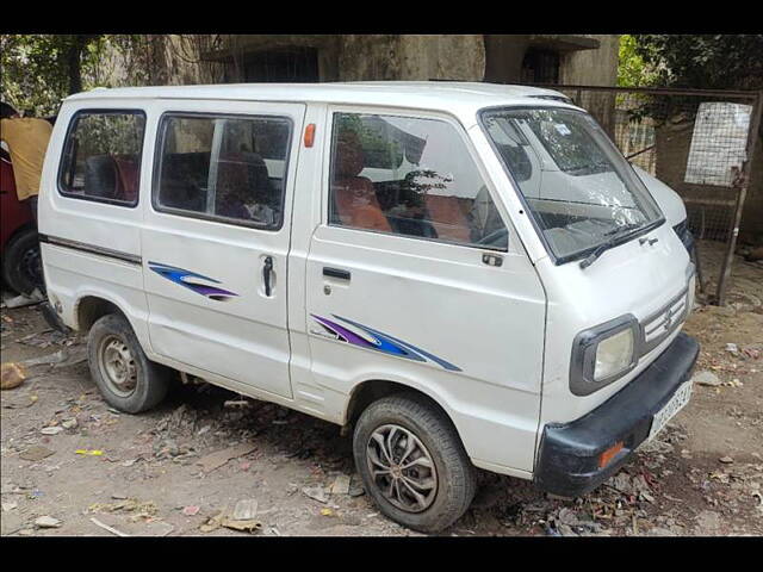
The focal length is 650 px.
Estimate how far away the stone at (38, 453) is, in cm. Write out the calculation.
Opposite edges: (20, 456), (52, 450)
Actual size ≈ 19.3 cm
Size in pixels = √((52 − 20)² + (456 − 450)²) = 33 px
Distance from the camera = focal length × actual size ÷ size in pixels = 650 × 19.3 ÷ 33 = 380.2 cm
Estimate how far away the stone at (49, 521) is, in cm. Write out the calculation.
Opposite edges: (34, 522), (61, 522)
Actual size ≈ 13.0 cm
Size in pixels = 61 − 34 = 27 px
Distance from the camera = focal length × actual size ÷ size in pixels = 650 × 13.0 ÷ 27 = 313.0 cm
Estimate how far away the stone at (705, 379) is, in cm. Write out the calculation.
Opposite edges: (692, 378), (721, 383)
Actual size ≈ 21.1 cm
Size in pixels = √((721 − 692)² + (383 − 378)²) = 29 px
Distance from the camera = focal length × actual size ÷ size in pixels = 650 × 21.1 ÷ 29 = 472.9 cm
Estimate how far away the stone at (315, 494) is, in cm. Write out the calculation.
Opposite edges: (301, 488), (328, 499)
Actual size ≈ 15.4 cm
Size in pixels = √((328 − 301)² + (499 − 488)²) = 29 px
Distance from the camera = focal length × actual size ÷ size in pixels = 650 × 15.4 ÷ 29 = 345.2 cm
